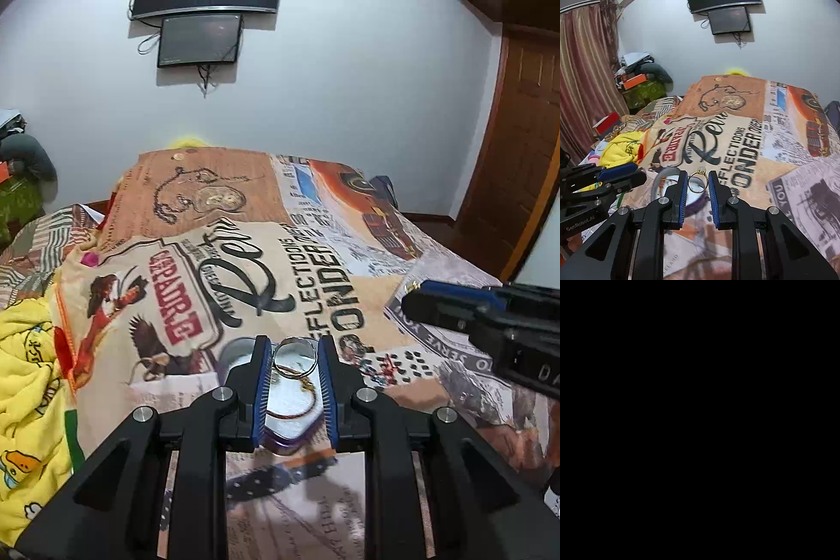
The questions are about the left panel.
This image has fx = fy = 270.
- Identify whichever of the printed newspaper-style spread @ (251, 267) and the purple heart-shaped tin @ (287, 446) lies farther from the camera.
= printed newspaper-style spread
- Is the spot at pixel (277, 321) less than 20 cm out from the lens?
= nope
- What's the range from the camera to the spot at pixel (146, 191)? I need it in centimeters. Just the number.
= 54
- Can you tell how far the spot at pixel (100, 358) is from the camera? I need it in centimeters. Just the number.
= 25
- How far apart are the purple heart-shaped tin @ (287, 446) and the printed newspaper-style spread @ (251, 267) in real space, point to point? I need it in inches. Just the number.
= 9
